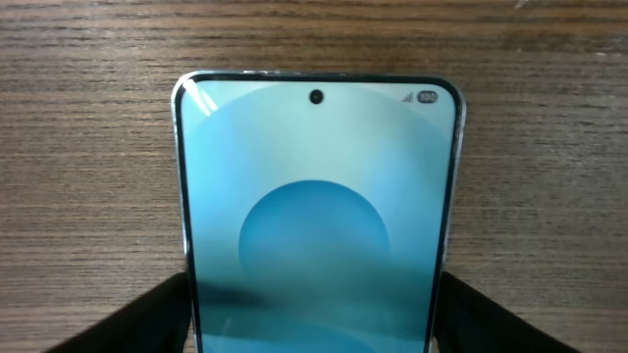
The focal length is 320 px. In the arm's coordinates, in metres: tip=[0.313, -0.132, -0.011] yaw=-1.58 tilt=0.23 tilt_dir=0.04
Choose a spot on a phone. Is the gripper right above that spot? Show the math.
Phone: at (319, 152)
Spot straight below the gripper: (311, 289)
Error right in the picture ≈ 0.002 m
Error up in the picture ≈ 0.043 m
Picture right, in the arm's axes = (cos(yaw), sin(yaw)) = (cos(-1.58), sin(-1.58)) = (-0.009, -1.000)
Picture up, in the arm's axes = (-sin(yaw), cos(yaw)) = (1.000, -0.009)
Move = error right × picture right + error up × picture up = 0.002 × (-0.009, -1.000) + 0.043 × (1.000, -0.009) = (0.043, -0.002) m
Target = tip + move = (0.313, -0.132) + (0.043, -0.002) = (0.356, -0.134) m
Distance to move = √(0.043² + (-0.002)²) = 0.043 m
Lined up (within 0.02 m)? 0.043 ≥ 0.02, so no
